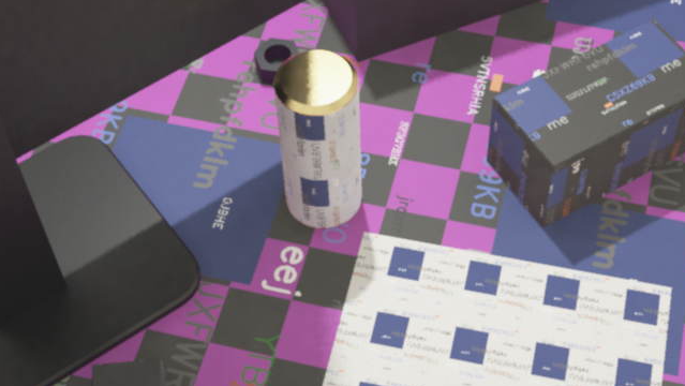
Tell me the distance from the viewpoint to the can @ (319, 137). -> roughly 79.3 centimeters
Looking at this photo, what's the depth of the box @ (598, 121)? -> roughly 83.8 centimeters
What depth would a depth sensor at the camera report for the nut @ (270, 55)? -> roughly 96.7 centimeters
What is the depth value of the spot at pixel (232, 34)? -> roughly 81.8 centimeters
